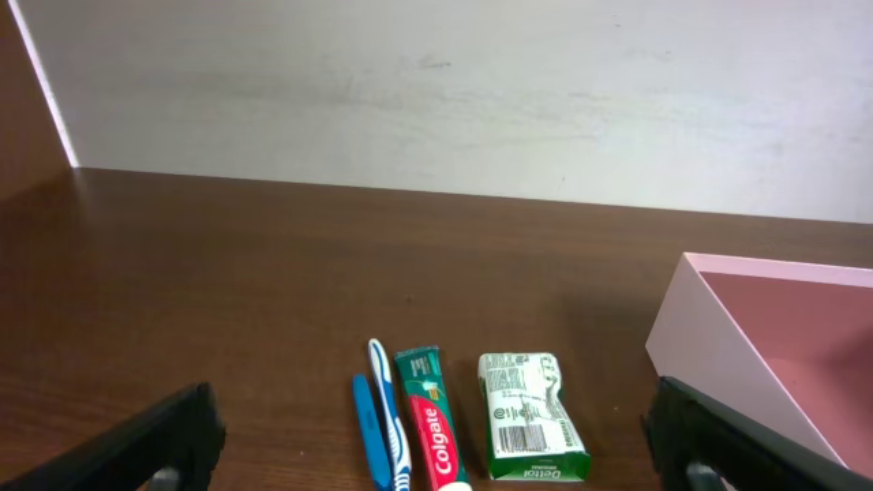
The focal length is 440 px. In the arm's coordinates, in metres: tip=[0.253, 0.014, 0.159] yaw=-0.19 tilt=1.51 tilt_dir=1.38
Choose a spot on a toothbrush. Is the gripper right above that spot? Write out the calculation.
Toothbrush: pixel (401, 464)
Spot straight below the gripper: below the image
Offset right in the image ~ -0.011 m
Offset up in the image ~ 0.090 m
Image right, in the arm's axes = (cos(yaw), sin(yaw)) = (cos(-0.19), sin(-0.19)) = (0.982, -0.189)
Image up, in the arm's axes = (-sin(yaw), cos(yaw)) = (0.189, 0.982)
Move = offset right * image right + offset up * image up = -0.011 * (0.982, -0.189) + 0.090 * (0.189, 0.982) = (0.006, 0.090) m
Target = tip + move = (0.253, 0.014) + (0.006, 0.090) = (0.259, 0.104) m
Length of the move = sqrt(0.006**2 + 0.090**2) = 0.090 m
Lined up (within 0.02 m)? 0.090 >= 0.02, so no
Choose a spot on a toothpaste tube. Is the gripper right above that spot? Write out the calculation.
Toothpaste tube: pixel (416, 360)
Spot straight below the gripper: below the image
Offset right in the image ~ -0.007 m
Offset up in the image ~ 0.177 m
Image right, in the arm's axes = (cos(yaw), sin(yaw)) = (cos(-0.19), sin(-0.19)) = (0.982, -0.189)
Image up, in the arm's axes = (-sin(yaw), cos(yaw)) = (0.189, 0.982)
Move = offset right * image right + offset up * image up = -0.007 * (0.982, -0.189) + 0.177 * (0.189, 0.982) = (0.027, 0.175) m
Target = tip + move = (0.253, 0.014) + (0.027, 0.175) = (0.280, 0.189) m
Length of the move = sqrt(0.027**2 + 0.175**2) = 0.177 m
Lined up (within 0.02 m)? 0.177 >= 0.02, so no
